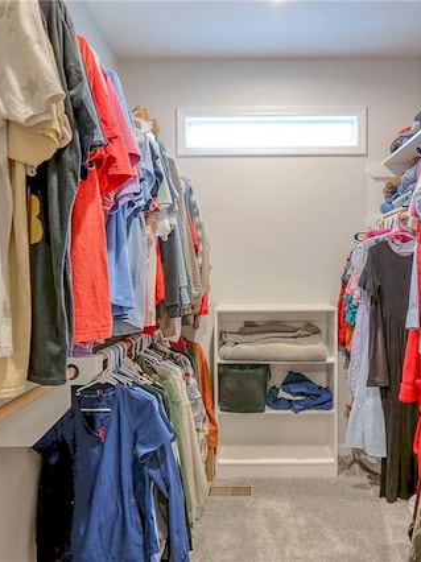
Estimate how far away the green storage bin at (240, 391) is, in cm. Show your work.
Endpoints: (217, 388), (268, 388)
Real size ~ 30.1 cm
Apparent size = 268 - 217 = 51 px
Focal length ~ 450 px
Distance = focal length * real size / apparent size = 450 * 30.1 / 51 = 265.6 cm
